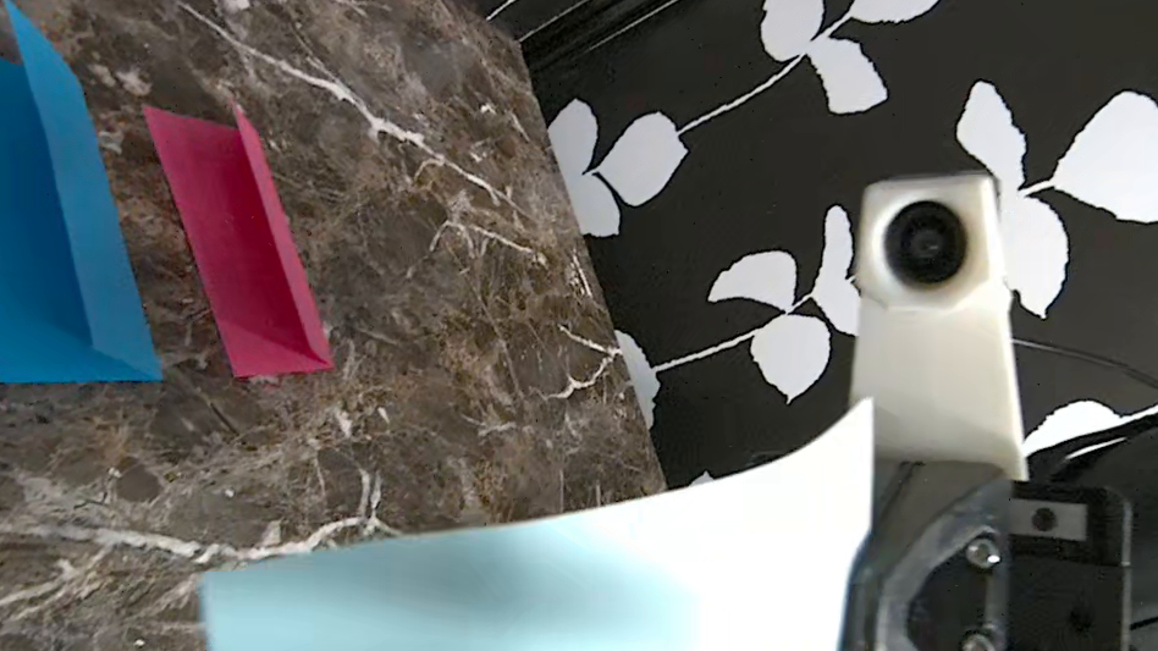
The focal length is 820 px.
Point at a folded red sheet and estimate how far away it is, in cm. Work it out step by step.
Position in the image: (242, 249)
Edge pixels: (199, 120), (287, 374)
Apparent size = √((287 - 199)² + (374 - 120)²) = 269 px
Actual size ≈ 11.9 cm
Distance from the camera = focal length × actual size / apparent size = 820 × 11.9 / 269 = 36.3 cm
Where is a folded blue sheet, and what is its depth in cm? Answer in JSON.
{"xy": [39, 210], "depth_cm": 29.9}
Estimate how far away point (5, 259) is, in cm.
28.2
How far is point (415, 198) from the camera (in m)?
0.536
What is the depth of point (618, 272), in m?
0.870
